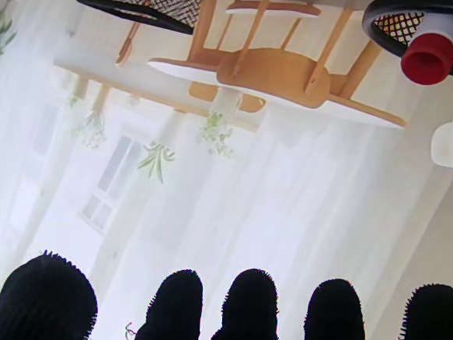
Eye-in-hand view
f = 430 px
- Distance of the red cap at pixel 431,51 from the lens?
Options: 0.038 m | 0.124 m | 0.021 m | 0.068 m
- 0.124 m
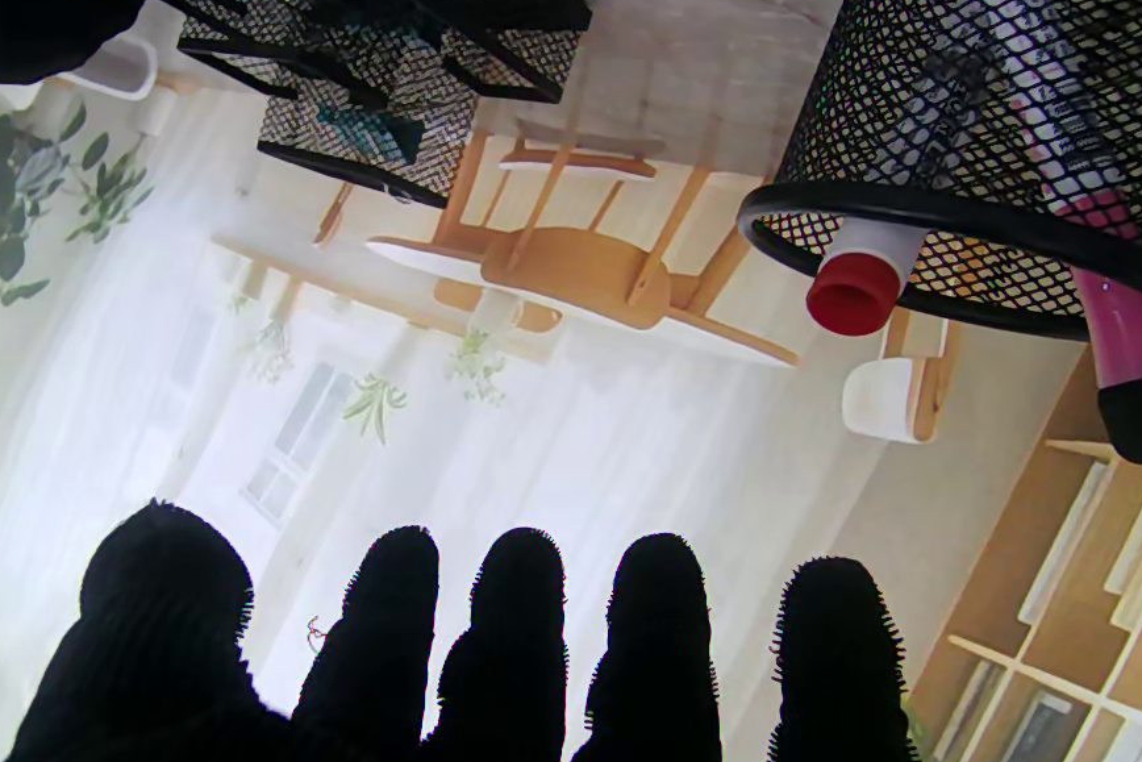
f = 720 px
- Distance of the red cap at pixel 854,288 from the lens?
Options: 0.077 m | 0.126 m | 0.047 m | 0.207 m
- 0.126 m
